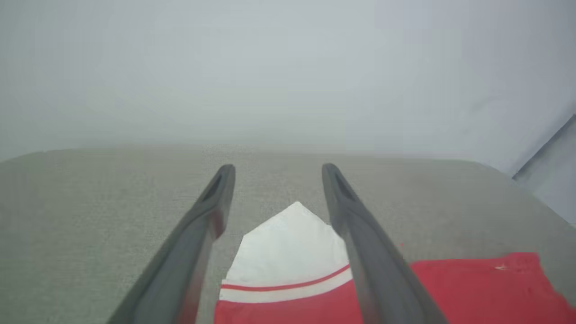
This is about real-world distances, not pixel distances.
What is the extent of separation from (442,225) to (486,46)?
51.3 cm

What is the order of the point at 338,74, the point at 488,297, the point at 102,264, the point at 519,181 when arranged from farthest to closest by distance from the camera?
the point at 519,181, the point at 338,74, the point at 488,297, the point at 102,264

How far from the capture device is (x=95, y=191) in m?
0.292

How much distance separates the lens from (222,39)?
440 mm

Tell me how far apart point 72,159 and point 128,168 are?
0.310ft

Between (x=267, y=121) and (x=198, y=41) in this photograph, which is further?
(x=267, y=121)

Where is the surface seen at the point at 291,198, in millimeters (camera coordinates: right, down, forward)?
(7, 69, 341)

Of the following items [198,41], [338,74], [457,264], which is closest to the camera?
[457,264]

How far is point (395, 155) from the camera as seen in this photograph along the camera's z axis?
0.718 m

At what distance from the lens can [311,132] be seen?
603mm

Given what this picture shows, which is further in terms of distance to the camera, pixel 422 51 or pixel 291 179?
pixel 422 51

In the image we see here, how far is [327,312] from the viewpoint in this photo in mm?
218

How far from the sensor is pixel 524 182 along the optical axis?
3.052 feet

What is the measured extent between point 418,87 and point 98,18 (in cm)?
72.3

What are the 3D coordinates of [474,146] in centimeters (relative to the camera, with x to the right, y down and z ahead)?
(66.4, -2.3, 76.4)

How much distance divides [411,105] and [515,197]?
0.316 metres

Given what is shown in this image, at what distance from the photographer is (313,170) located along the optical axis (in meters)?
0.413

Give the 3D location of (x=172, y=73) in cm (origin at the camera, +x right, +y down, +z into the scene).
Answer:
(-23.8, -16.7, 46.0)

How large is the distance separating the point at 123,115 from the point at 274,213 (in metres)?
0.432

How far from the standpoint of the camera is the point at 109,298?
195mm

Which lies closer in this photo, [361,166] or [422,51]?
[361,166]

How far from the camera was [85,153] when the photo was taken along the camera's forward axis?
0.360 m

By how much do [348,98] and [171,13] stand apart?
1.380ft
